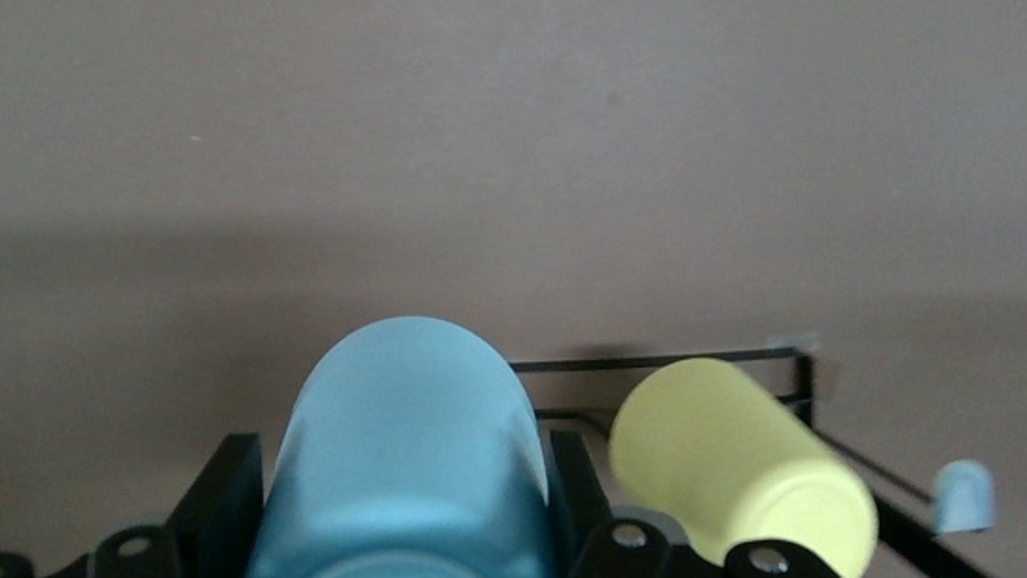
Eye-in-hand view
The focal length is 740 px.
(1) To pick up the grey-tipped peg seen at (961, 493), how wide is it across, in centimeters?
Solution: Close to 2.2 centimeters.
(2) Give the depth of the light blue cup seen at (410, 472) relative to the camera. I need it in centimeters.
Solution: Estimated at 13.1 centimeters.
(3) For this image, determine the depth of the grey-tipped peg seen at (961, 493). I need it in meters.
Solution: The depth is 0.264 meters.
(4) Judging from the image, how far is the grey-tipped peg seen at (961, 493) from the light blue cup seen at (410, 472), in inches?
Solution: Close to 9.5 inches.
